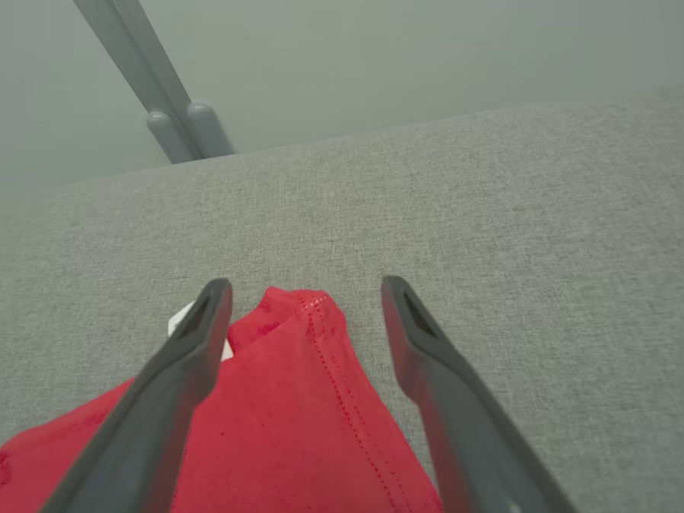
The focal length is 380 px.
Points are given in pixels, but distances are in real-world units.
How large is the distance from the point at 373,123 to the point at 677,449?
1.664ft

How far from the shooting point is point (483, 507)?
0.193 feet

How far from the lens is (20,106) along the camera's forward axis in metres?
0.49

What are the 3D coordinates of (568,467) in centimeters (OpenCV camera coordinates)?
(8.1, 7.6, 14.2)

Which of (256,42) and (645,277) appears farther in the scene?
(256,42)

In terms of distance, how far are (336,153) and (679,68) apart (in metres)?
0.54

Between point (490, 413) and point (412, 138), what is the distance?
0.725 ft

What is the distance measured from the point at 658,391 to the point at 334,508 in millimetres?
130

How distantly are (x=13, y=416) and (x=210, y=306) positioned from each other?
6.71 inches

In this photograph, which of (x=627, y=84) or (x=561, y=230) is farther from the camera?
(x=627, y=84)

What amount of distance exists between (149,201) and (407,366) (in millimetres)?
237

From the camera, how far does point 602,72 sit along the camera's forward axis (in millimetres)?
519

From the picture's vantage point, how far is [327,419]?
0.15 m

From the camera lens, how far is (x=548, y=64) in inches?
19.92

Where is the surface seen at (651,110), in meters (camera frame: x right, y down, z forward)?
(0.187, -0.089, 0.245)

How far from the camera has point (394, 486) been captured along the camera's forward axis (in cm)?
13.6

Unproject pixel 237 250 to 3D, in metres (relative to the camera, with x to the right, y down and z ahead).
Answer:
(-0.060, -0.004, 0.213)

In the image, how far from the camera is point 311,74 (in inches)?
19.59

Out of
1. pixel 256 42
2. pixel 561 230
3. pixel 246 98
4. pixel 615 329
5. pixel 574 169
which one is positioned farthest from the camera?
pixel 246 98

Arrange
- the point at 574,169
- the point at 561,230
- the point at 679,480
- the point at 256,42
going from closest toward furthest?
the point at 679,480 < the point at 561,230 < the point at 574,169 < the point at 256,42

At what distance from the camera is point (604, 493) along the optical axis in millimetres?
137

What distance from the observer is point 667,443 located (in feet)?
0.47

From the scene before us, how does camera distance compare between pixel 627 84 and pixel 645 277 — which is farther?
pixel 627 84
